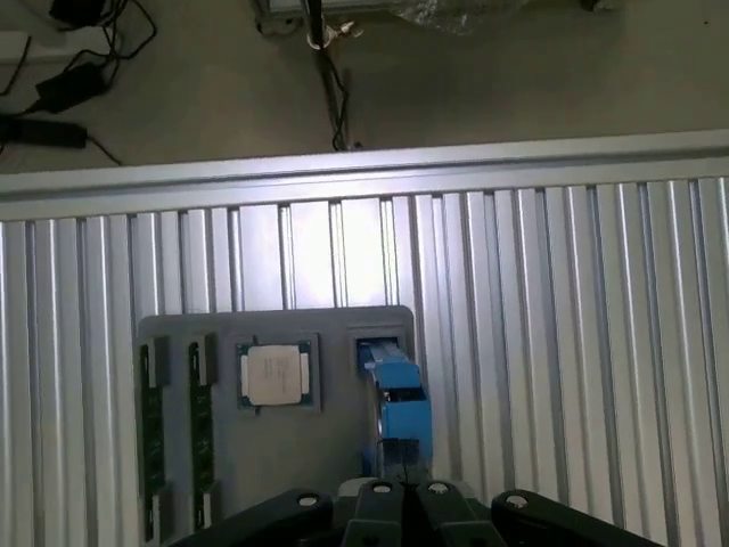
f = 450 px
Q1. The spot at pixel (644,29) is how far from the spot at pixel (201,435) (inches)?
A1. 59.1 in

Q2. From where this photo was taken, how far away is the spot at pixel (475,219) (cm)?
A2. 34.5 cm

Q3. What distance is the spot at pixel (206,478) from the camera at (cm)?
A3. 31.5 cm

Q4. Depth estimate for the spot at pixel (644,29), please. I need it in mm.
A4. 1221 mm

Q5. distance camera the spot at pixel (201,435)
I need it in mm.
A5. 311 mm

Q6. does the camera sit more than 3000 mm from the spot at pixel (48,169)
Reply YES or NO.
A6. NO

